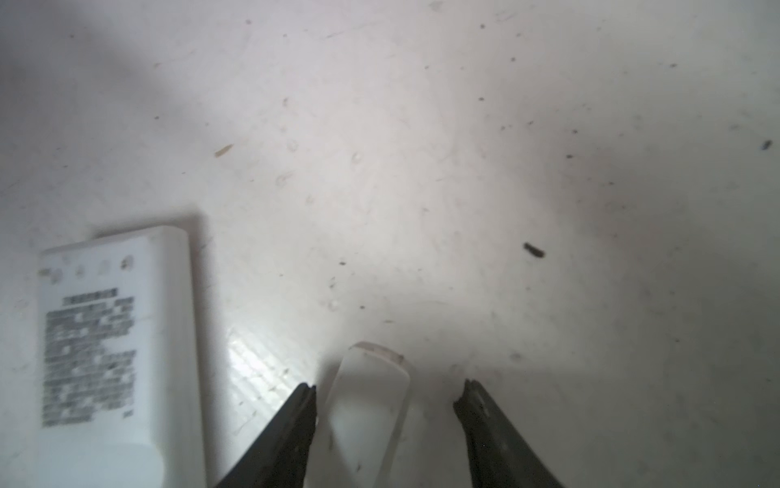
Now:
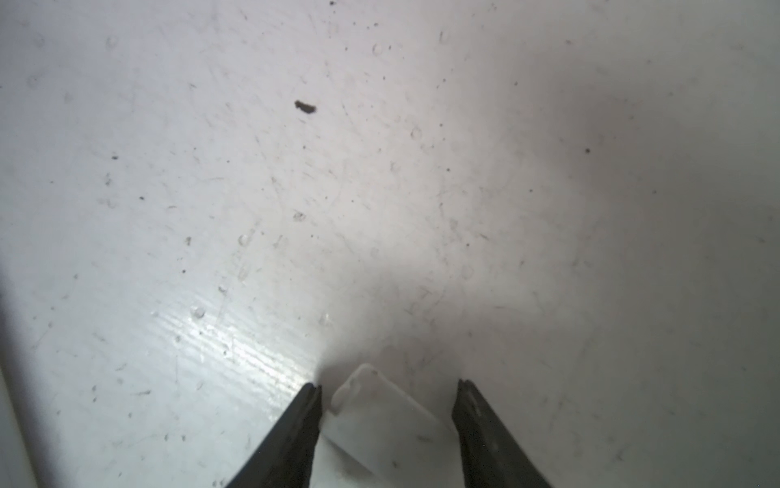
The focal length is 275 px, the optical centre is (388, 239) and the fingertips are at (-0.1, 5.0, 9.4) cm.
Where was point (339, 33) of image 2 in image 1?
[573, 185]
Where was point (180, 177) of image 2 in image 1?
[401, 293]
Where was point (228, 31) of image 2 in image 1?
[465, 165]
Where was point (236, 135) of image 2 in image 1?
[462, 264]
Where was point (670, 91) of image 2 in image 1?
out of view
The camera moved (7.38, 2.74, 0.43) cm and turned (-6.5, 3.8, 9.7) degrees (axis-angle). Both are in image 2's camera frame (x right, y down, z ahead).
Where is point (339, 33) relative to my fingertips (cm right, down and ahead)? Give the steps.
Same point in image 1: (573, 185)
Lens distortion: small
Corrected for the turn = (573, 185) rotated by (6.5, -3.8, -9.7) degrees = (539, 126)
Parallax in x = 539 - 339 = 200 px
Pixels from centre = 539 - 388 = 151 px
Depth = (focal length * move right - pixels from centre * move ahead) / parallax = (275 * 7.38 - 151 * 0.43) / 200 = (2029.5 - 64.93) / 200 = 1964.57 / 200 = 9.8 cm
Right of the camera: about -1.8 cm
Down from the camera: about -6.9 cm
Offset = (right, down, depth) - fingertips = (-1.8, -6.9, 9.8) - (-0.1, 5.0, 9.4) = (-1.7, -11.9, 0.4) cm
Between the fingers? no
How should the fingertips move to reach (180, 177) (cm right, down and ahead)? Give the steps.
Same point in image 1: (401, 293)
Lens distortion: small
Corrected for the turn = (401, 293) rotated by (6.5, -3.8, -9.7) degrees = (389, 260)
Parallax in x = 389 - 180 = 209 px
Pixels from centre = 389 - 388 = 1 px
Depth = (focal length * move right - pixels from centre * move ahead) / parallax = (275 * 7.38 - 1 * 0.43) / 209 = (2029.5 - 0.43) / 209 = 2029.07 / 209 = 9.7 cm
Right of the camera = (x - centre x) * depth / focal length = (180 - 388) * 9.7 / 275 = -7.3 cm
Down from the camera = (y - centre y) * depth / focal length = (177 - 239) * 9.7 / 275 = -2.2 cm
Offset = (right, down, depth) - fingertips = (-7.3, -2.2, 9.7) - (-0.1, 5.0, 9.4) = (-7.2, -7.2, 0.3) cm
Between the fingers? no
